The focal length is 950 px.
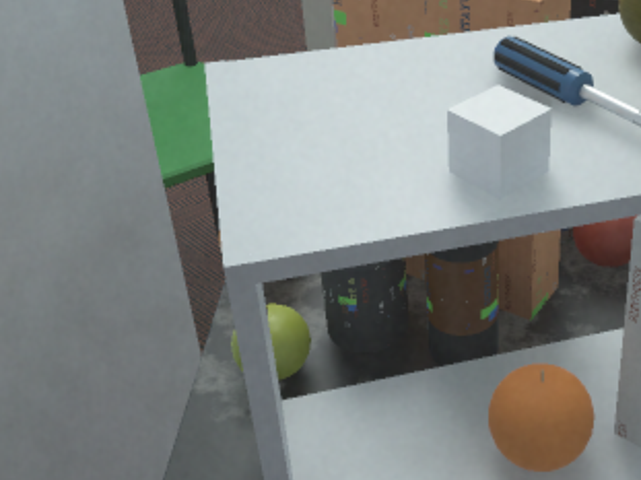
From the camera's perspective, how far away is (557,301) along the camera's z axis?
33.77 inches

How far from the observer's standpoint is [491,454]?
71.4 centimetres

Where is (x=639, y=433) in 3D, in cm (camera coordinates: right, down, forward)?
(23.6, 14.5, 69.1)

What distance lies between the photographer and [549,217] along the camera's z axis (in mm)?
451

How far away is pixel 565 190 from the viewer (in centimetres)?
46.1

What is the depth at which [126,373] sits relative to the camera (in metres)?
1.345

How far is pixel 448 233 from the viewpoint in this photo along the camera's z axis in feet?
1.470

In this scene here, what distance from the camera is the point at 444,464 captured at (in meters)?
0.713

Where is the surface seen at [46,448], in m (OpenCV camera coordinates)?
(-0.281, 0.217, 1.107)

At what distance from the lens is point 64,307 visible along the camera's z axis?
3.771ft

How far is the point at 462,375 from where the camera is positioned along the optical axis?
2.565 ft
